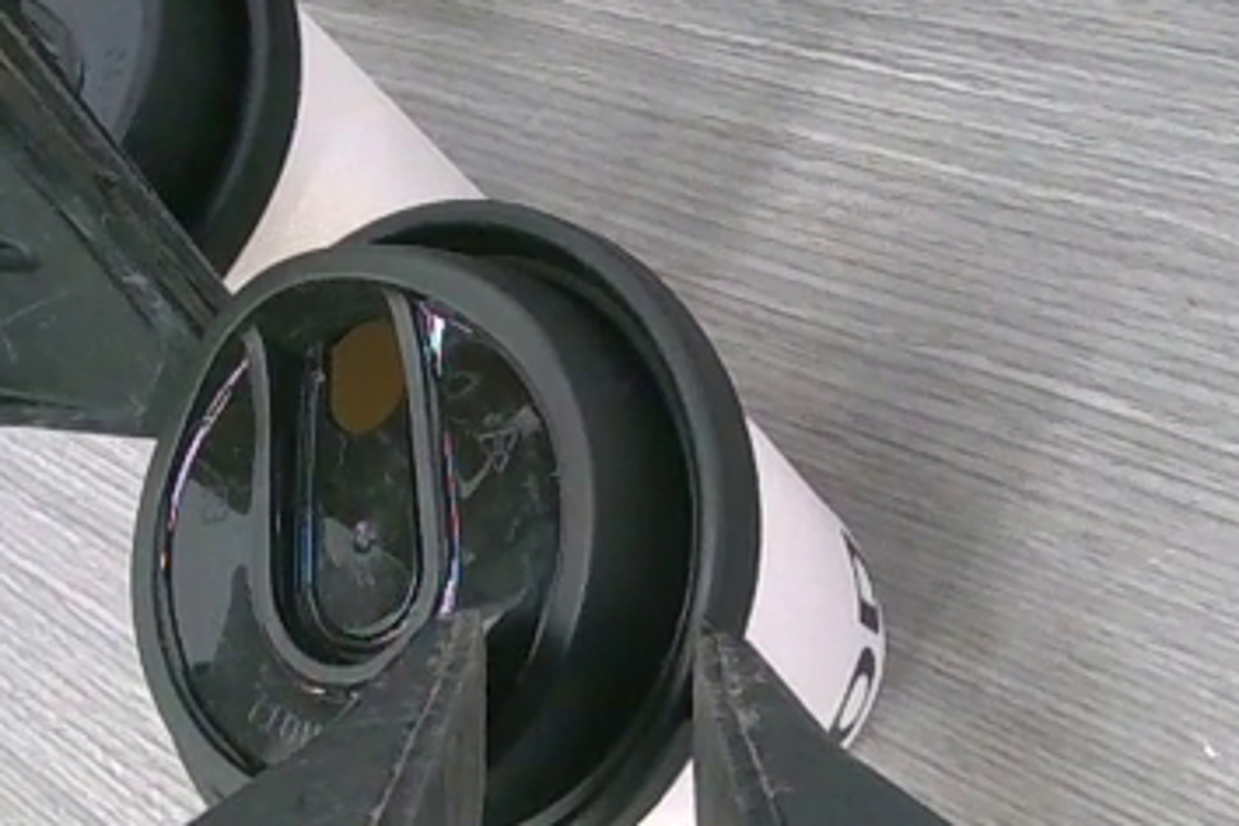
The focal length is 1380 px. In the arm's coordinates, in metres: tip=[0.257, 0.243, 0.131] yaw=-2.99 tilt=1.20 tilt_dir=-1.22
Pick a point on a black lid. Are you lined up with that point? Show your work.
Black lid: pixel (159, 1)
Where the gripper would land if lowered vertically: (584, 675)
Error right in the image ≈ -0.068 m
Error up in the image ≈ 0.102 m
Image right, in the arm's axes = (cos(yaw), sin(yaw)) = (cos(-2.99), sin(-2.99)) = (-0.989, -0.151)
Image up, in the arm's axes = (-sin(yaw), cos(yaw)) = (0.151, -0.989)
Move = error right × image right + error up × image up = -0.068 × (-0.989, -0.151) + 0.102 × (0.151, -0.989) = (0.083, -0.091) m
New position = tip + move = (0.257, 0.243) + (0.083, -0.091) = (0.340, 0.152) m
Distance to move = √(0.083² + (-0.091)²) = 0.123 m
Lined up (within 0.02 m)? 0.123 ≥ 0.02, so no
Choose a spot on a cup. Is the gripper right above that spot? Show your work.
Cup: pixel (460, 407)
Where the gripper would land if lowered vertically: (584, 675)
Error right in the image ≈ -0.013 m
Error up in the image ≈ 0.030 m
Image right, in the arm's axes = (cos(yaw), sin(yaw)) = (cos(-2.99), sin(-2.99)) = (-0.989, -0.151)
Image up, in the arm's axes = (-sin(yaw), cos(yaw)) = (0.151, -0.989)
Move = error right × image right + error up × image up = -0.013 × (-0.989, -0.151) + 0.030 × (0.151, -0.989) = (0.017, -0.028) m
New position = tip + move = (0.257, 0.243) + (0.017, -0.028) = (0.274, 0.215) m
Distance to move = √(0.017² + (-0.028)²) = 0.033 m
Lined up (within 0.02 m)? 0.033 ≥ 0.02, so no
